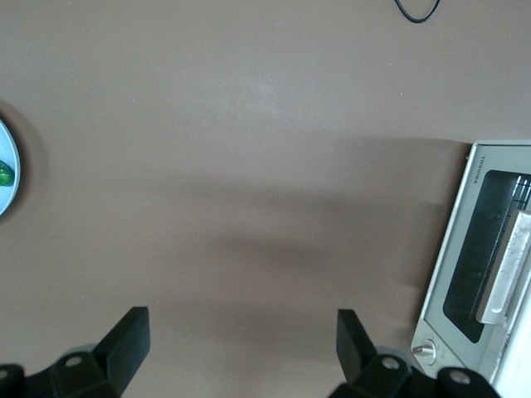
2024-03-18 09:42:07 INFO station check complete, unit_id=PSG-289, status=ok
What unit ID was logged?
PSG-289
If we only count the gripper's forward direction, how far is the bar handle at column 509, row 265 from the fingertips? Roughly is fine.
188 mm
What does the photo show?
Two black gripper fingers reach in from the bottom edge over a plain greyish-beige surface. At the right is part of a pale appliance with a dark window, a handle and a knob, like a toaster oven. A light blue round dish with something green in it is cut off at the left edge, and a bit of dark cable shows at the top.
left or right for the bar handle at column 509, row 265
right
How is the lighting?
The light is fairly dim and uneven, with soft shadows across the surface.
